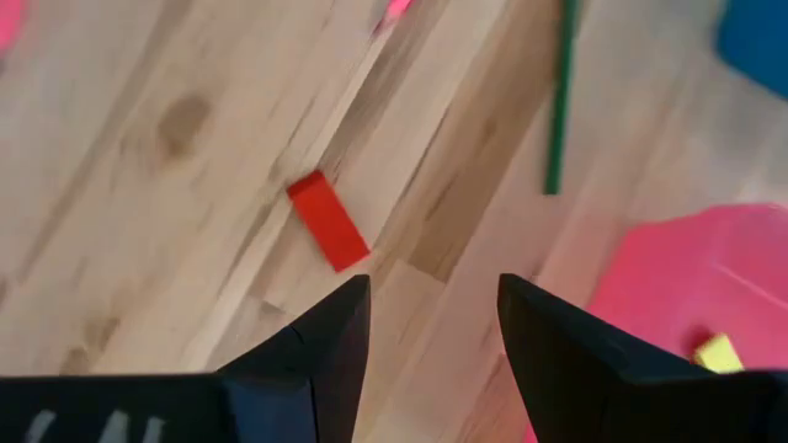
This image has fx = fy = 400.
Q1. Say whether the small red block at (328, 220) is less than 160 mm from the pincer tips.
A1. Yes

